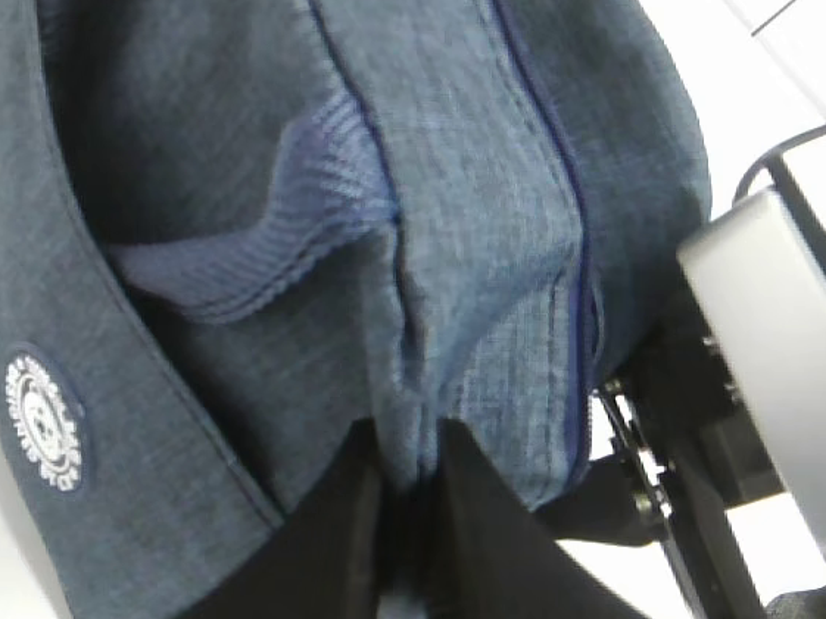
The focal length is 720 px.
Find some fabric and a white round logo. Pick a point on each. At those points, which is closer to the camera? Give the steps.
Fabric: pixel (320, 183), depth ≈ 9.5 cm
White round logo: pixel (44, 421), depth ≈ 16.9 cm
Compare the depths: 9.5 < 16.9
Closer: fabric
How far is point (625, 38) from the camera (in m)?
0.183
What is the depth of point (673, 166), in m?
0.176
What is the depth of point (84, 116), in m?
0.155
